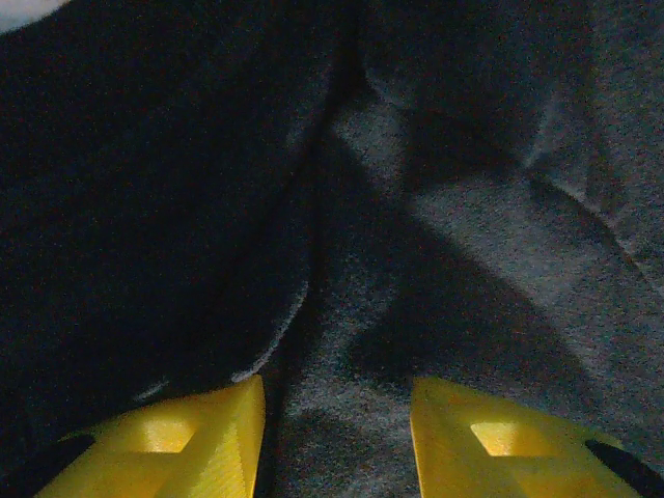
[INFO] distance between the spot at pixel column 118, row 212 and the spot at pixel column 265, row 134 (metres): 0.032
[INFO] real distance the spot at pixel column 494, row 39 to the spot at pixel column 70, row 150 (metres): 0.088
[INFO] Distance (the spot at pixel column 218, row 91, the spot at pixel column 174, row 244) (metres): 0.031
[INFO] the spot at pixel column 577, row 309 range from camera (metres): 0.112
[INFO] the spot at pixel column 70, row 150 range from camera (metres): 0.071
[INFO] depth to the spot at pixel column 494, row 39 (metres): 0.087
